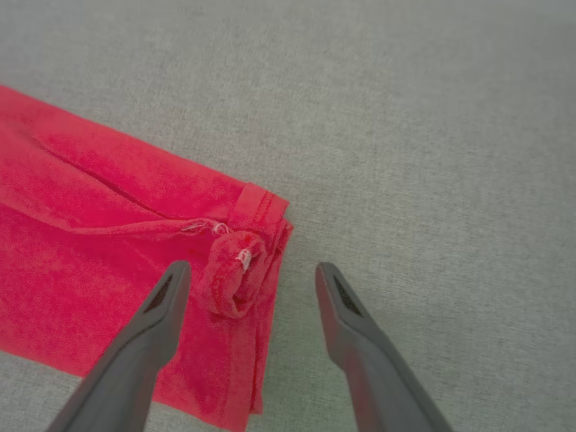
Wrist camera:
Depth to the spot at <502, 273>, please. The camera is 0.199 metres from the spot at <502, 273>.
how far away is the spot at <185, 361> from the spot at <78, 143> About 0.136 metres apart.
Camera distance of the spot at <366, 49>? About 0.251 metres.
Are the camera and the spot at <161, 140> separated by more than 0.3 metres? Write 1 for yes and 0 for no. 0
